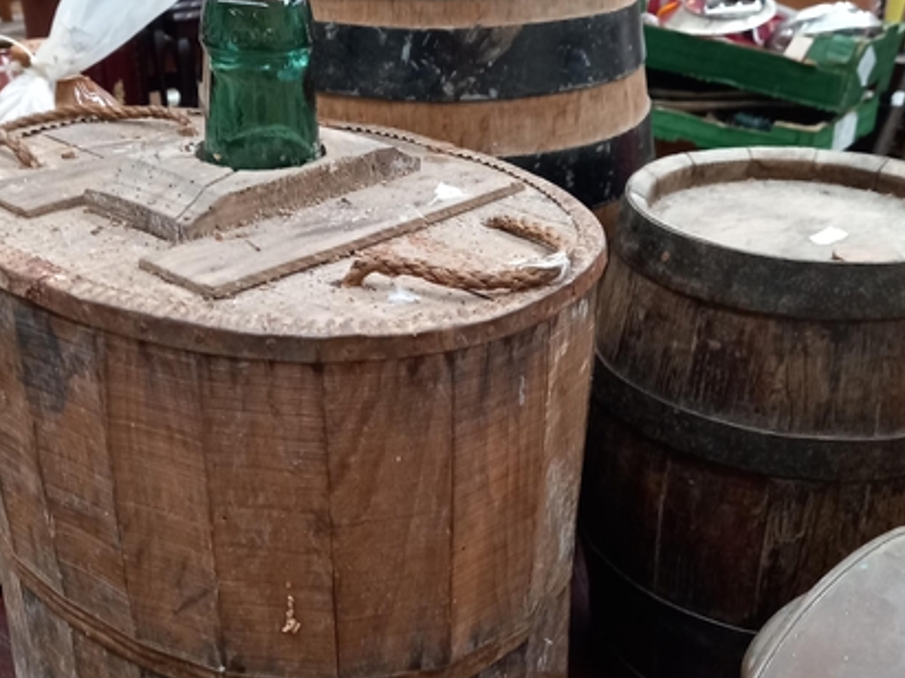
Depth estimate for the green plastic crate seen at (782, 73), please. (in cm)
197
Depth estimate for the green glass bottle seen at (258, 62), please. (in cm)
100
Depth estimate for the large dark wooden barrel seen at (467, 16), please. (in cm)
117
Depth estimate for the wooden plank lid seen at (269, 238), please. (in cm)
99
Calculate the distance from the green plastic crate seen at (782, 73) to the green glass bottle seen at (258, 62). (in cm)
110
